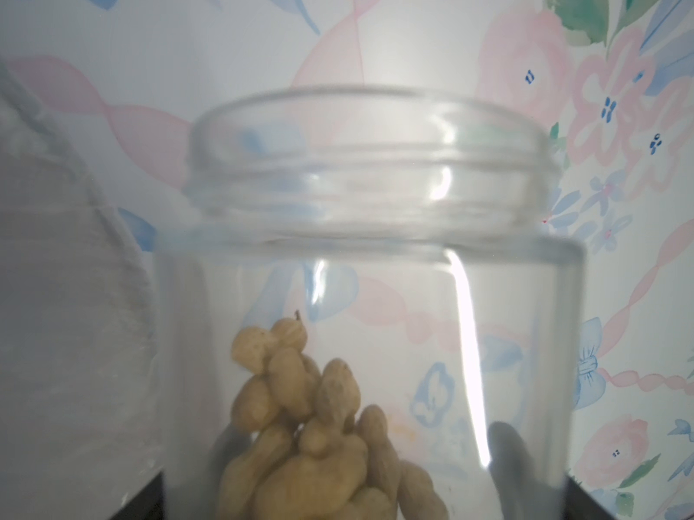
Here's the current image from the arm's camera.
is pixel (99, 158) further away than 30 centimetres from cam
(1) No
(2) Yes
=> 1
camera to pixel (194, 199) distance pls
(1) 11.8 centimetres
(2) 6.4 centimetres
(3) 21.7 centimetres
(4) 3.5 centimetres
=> 3
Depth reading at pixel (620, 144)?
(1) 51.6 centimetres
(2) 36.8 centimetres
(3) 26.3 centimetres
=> 3
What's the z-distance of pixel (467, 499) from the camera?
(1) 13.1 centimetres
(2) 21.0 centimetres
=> 2
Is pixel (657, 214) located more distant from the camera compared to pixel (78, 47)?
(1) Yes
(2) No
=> 1
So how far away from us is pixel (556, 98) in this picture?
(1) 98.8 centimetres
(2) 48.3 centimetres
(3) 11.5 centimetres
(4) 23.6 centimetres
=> 4
